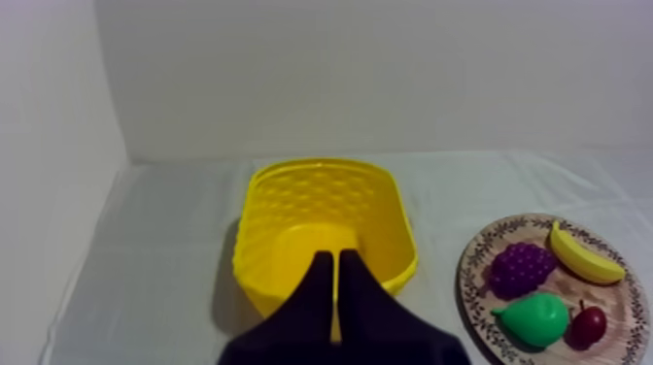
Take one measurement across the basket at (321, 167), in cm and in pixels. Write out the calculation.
True span ≈ 19.9 cm
Edges: (234, 246), (406, 216)
Span in pixels = √((406 − 234)² + (246 − 216)²) = 175 px
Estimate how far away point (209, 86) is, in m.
0.64
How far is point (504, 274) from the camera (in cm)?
44.3
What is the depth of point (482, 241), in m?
0.53
